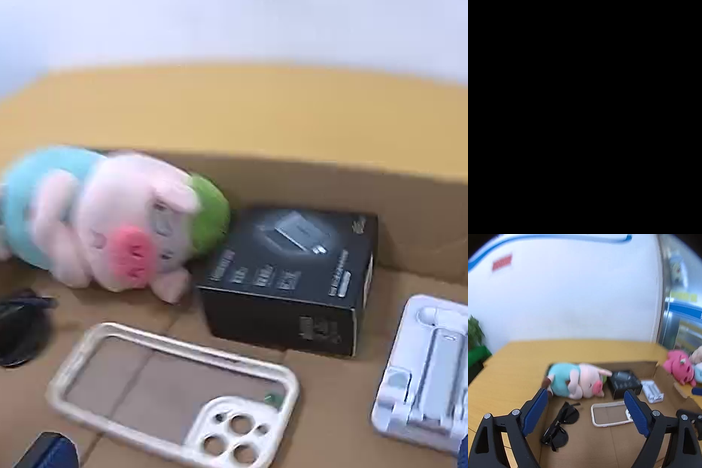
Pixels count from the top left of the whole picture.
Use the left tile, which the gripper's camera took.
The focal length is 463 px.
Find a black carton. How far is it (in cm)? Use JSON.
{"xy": [292, 277], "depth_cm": 27.8}
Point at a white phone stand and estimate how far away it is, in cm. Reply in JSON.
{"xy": [438, 379], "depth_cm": 24.7}
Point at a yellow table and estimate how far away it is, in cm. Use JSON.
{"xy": [341, 107], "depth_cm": 59.4}
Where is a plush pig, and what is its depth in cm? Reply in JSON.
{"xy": [107, 220], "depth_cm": 29.3}
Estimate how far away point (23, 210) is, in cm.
30.5
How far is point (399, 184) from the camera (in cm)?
30.9
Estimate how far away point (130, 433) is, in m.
0.25
